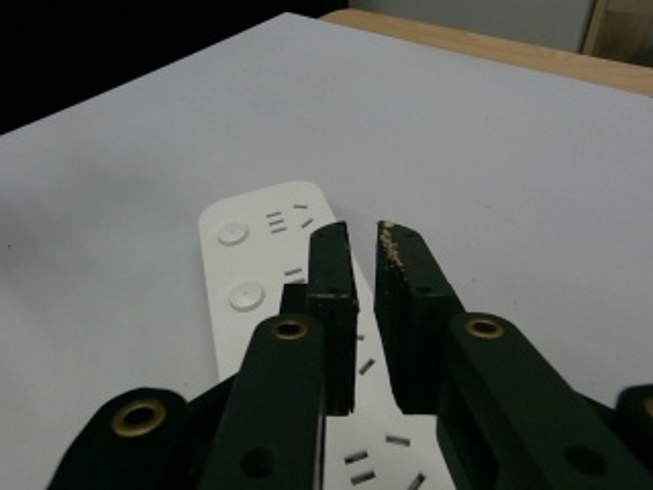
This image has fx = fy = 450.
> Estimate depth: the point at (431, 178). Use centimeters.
28.2 centimeters.
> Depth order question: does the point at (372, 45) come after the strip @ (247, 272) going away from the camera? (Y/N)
Y
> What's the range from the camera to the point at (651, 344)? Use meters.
It's roughly 0.181 meters from the lens.
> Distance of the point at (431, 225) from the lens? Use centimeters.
It's roughly 25.1 centimeters from the lens.
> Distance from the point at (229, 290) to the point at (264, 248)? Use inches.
It's about 1.1 inches.
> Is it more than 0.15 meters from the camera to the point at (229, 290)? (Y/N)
Y
